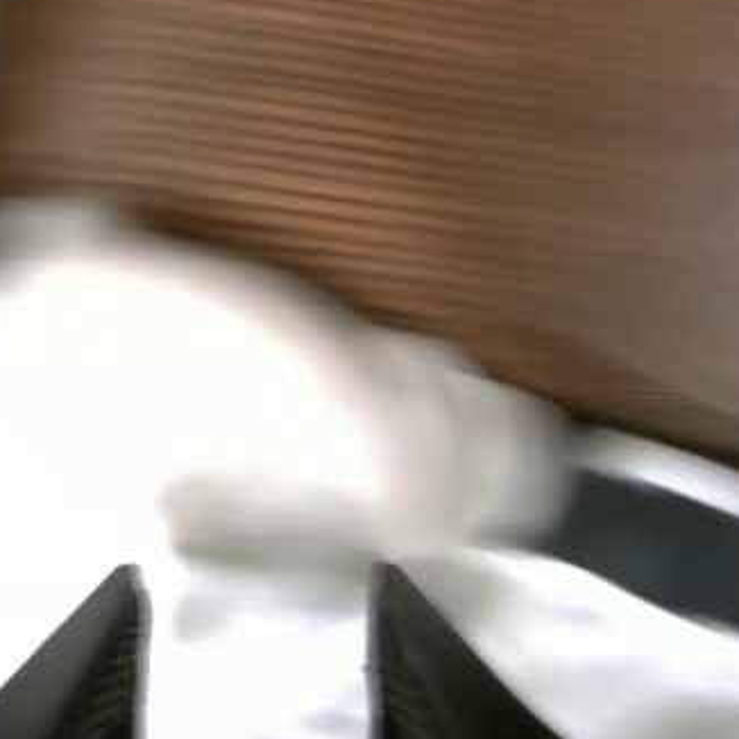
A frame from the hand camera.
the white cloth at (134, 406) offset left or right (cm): left by 2
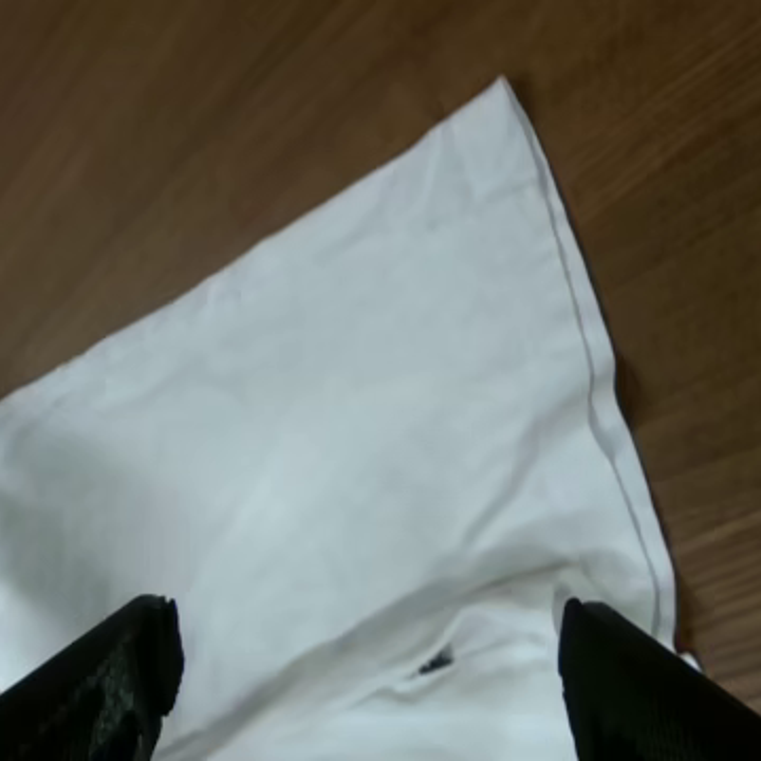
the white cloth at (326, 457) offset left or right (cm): left by 2
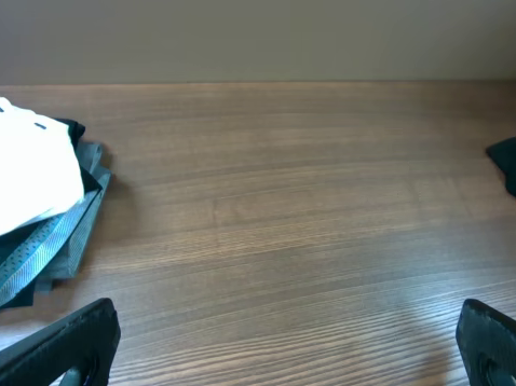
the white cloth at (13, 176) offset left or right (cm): left by 31
